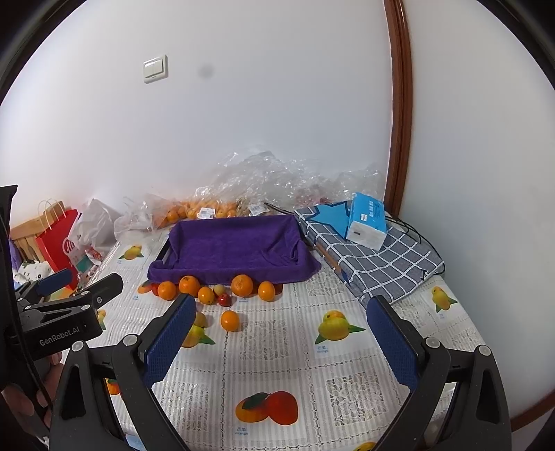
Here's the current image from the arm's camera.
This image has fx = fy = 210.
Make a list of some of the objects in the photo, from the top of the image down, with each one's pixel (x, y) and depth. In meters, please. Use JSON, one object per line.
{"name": "clear plastic bag", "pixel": [259, 178], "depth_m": 0.648}
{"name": "orange fruit", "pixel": [182, 210], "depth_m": 0.642}
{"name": "blue star", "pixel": [336, 215], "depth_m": 0.552}
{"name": "orange fruit", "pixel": [172, 216], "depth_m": 0.614}
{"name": "blue white box", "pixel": [367, 227], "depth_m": 0.444}
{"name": "purple towel", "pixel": [272, 248], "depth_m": 0.498}
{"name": "gray checkered cloth", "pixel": [402, 264], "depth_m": 0.410}
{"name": "orange fruit", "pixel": [189, 284], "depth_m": 0.371}
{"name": "orange fruit", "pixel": [242, 285], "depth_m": 0.374}
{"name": "orange fruit", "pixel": [167, 290], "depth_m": 0.365}
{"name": "orange fruit", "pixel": [266, 290], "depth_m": 0.372}
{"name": "orange fruit", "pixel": [206, 296], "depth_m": 0.361}
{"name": "small red fruit", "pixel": [224, 299], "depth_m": 0.363}
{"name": "orange fruit", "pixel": [230, 321], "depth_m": 0.319}
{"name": "orange fruit", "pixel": [281, 407], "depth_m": 0.217}
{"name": "orange fruit", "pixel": [259, 413], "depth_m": 0.209}

